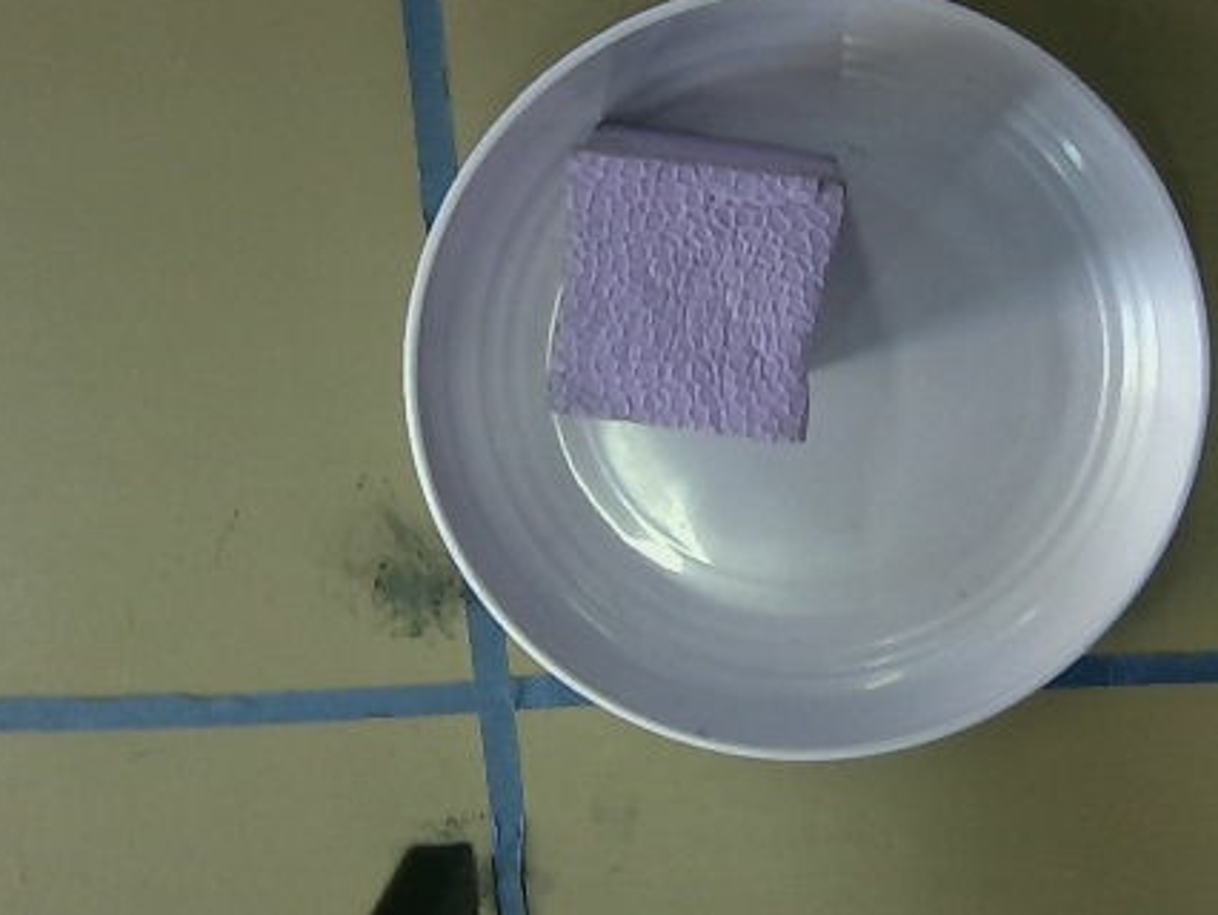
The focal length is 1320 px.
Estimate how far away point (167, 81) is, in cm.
33.4
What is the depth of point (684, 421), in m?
0.294
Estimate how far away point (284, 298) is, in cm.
34.7
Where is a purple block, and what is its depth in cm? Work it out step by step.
Location: (699, 235)
Edge pixels: (571, 267), (818, 298)
Size in pixels = √((818 − 571)² + (298 − 267)²) = 249 px
Real size ≈ 5.4 cm
Distance = focal length × real size / size in pixels = 1320 × 5.4 / 249 = 28.6 cm
